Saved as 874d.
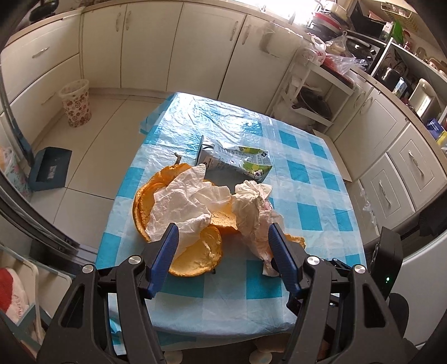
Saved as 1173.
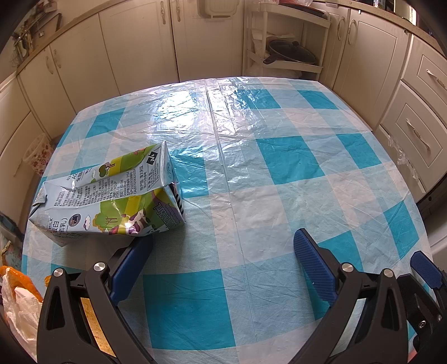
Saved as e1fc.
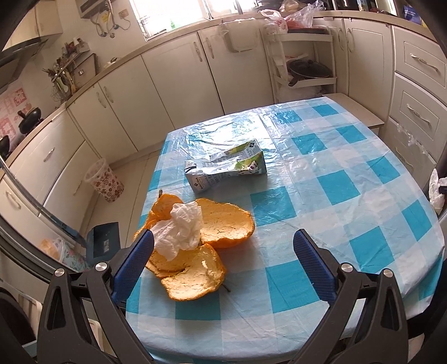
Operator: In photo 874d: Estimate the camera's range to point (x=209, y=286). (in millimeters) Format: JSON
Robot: {"result_mm": 184}
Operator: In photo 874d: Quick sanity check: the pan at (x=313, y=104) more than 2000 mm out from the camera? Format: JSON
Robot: {"result": false}
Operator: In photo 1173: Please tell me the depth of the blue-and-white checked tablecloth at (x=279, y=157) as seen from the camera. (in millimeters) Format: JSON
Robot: {"result_mm": 156}
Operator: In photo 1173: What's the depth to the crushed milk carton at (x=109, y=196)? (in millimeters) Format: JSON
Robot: {"result_mm": 94}
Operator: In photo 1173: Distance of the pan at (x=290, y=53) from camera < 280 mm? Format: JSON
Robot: {"result": false}
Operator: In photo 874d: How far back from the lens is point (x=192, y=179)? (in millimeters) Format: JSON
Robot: {"result_mm": 195}
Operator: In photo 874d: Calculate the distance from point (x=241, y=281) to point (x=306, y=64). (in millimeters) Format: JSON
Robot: {"result_mm": 1022}
